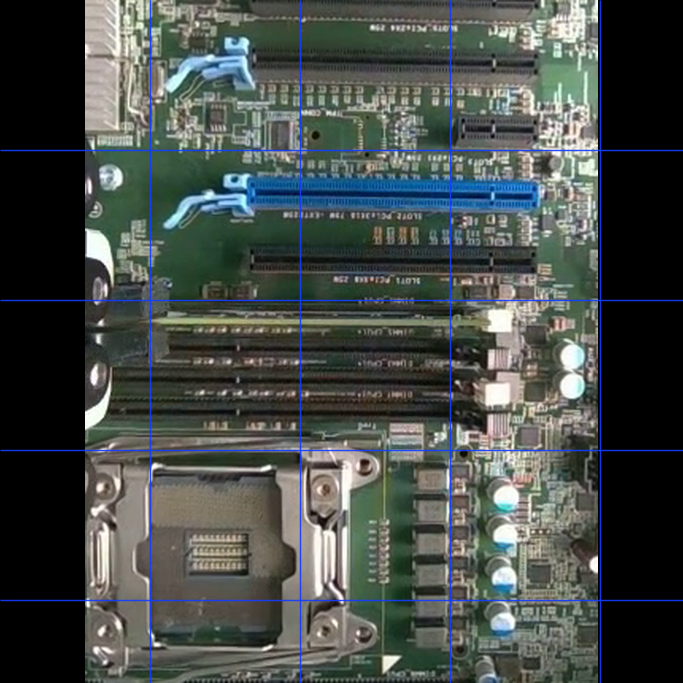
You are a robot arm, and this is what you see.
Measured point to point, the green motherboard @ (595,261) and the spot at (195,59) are 14.1cm apart.
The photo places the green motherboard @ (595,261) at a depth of 20.0cm.
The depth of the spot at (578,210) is 19.9cm.
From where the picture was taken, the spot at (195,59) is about 18.2cm away.
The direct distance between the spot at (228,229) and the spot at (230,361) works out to 4.3cm.
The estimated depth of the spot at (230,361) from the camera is 20.6cm.
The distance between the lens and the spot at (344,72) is 18.9cm.
